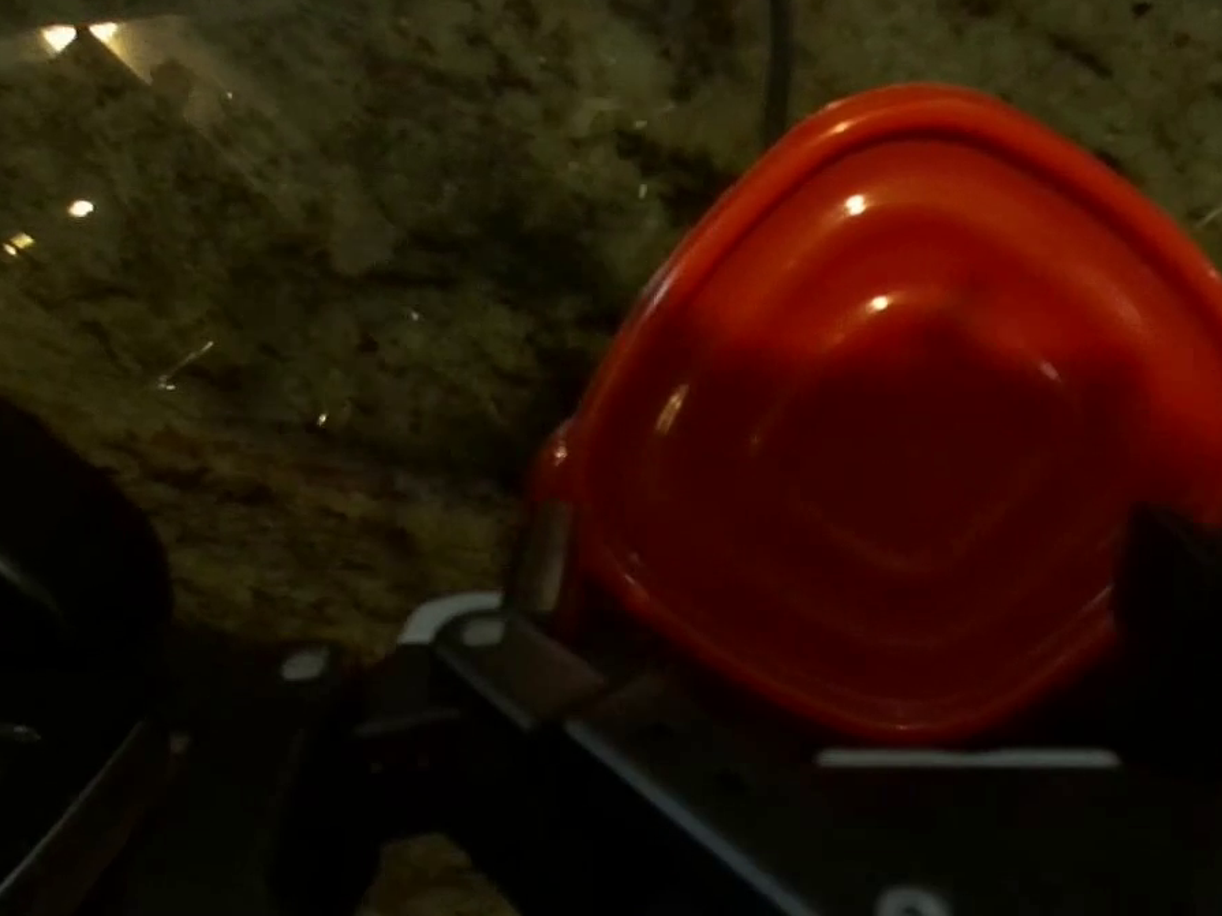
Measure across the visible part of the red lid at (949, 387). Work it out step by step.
Actual size ≈ 15.5 cm
Edge pixels: (728, 675), (1114, 173)
Size in pixels = √((1114 − 728)² + (675 − 173)²) = 633 px
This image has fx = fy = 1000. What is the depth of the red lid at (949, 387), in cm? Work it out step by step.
Depth = focal length × actual size / size in pixels = 1000 × 15.5 / 633 = 24.5 cm
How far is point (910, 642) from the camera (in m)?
0.276
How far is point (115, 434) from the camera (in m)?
0.268
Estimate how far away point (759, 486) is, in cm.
25.7
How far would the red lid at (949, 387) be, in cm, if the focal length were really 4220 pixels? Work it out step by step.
Depth = focal length × actual size / size in pixels = 4220 × 15.5 / 633 = 103.3 cm
